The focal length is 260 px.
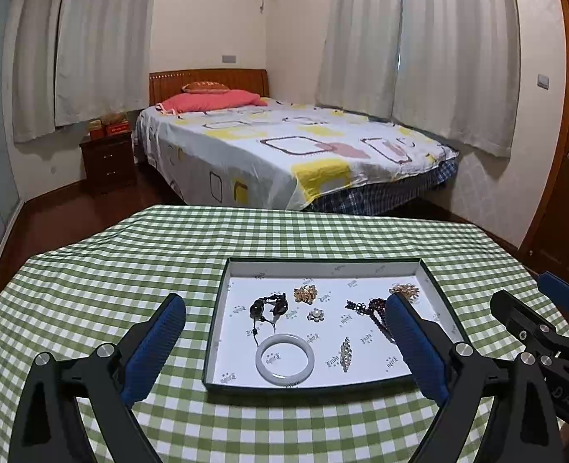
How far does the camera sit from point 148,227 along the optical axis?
1.761 feet

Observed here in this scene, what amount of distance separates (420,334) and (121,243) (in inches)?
21.55

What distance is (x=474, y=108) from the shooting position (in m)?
1.15

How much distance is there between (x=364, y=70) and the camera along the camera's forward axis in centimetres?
164.2

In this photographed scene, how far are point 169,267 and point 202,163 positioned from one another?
68.2 centimetres

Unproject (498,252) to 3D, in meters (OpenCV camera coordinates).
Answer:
(0.555, 0.058, 0.495)

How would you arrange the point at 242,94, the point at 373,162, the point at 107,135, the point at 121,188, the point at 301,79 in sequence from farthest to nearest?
the point at 301,79
the point at 242,94
the point at 121,188
the point at 107,135
the point at 373,162

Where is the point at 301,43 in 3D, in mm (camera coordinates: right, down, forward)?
(168, -1894, 2092)

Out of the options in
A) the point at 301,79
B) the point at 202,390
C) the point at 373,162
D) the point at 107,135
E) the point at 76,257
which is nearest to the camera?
the point at 202,390

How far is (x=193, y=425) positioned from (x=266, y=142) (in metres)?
0.84

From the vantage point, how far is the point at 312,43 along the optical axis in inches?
78.86

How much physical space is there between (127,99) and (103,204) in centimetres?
96.0

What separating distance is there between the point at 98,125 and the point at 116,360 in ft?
7.59

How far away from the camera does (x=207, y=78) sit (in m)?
2.19

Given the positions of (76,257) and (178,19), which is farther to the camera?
(178,19)

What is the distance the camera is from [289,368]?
0.888 ft

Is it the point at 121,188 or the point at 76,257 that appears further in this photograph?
the point at 121,188

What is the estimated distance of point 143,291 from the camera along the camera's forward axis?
354 mm

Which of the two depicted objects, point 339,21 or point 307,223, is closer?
point 307,223

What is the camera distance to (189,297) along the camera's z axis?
14.08 inches

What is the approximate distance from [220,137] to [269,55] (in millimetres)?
2271

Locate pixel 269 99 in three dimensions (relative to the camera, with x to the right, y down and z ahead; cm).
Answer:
(-15.8, -140.7, 250.7)

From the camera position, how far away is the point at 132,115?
1.86 m
